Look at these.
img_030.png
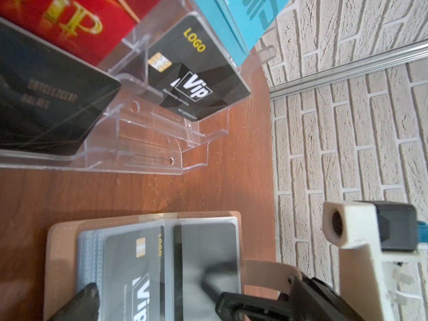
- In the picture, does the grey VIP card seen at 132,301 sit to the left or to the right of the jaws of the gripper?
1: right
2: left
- 2
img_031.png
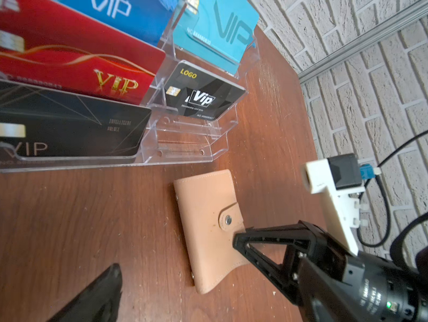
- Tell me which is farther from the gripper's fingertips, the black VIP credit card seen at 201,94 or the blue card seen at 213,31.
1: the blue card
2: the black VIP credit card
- 1
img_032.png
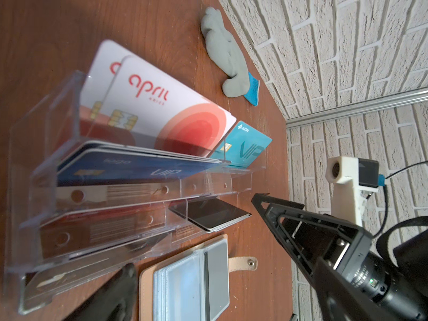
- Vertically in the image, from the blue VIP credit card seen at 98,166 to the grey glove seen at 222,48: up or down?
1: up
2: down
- 1
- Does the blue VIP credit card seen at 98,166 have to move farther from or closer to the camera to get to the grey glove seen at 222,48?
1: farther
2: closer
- 1
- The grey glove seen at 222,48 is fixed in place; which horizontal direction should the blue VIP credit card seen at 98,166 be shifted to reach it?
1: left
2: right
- 2
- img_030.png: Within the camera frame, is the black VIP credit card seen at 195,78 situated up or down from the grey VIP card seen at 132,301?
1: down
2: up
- 2
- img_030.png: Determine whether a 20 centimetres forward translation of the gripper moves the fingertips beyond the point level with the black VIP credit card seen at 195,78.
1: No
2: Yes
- 2
